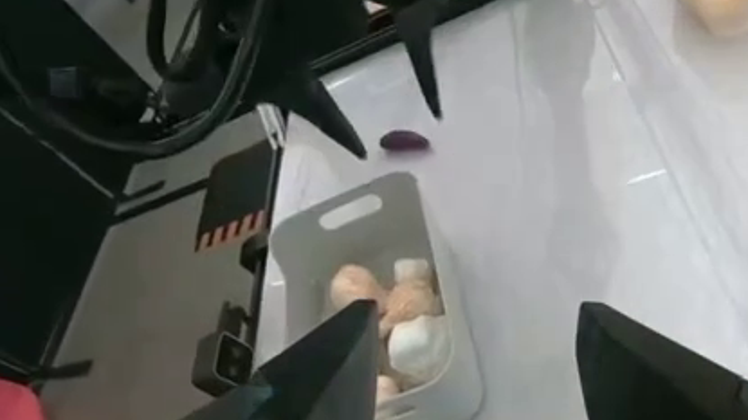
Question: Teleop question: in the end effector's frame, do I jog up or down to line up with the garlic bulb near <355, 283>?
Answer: down

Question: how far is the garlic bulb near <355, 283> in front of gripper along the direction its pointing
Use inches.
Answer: approx. 13.2 inches

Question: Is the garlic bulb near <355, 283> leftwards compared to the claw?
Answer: yes

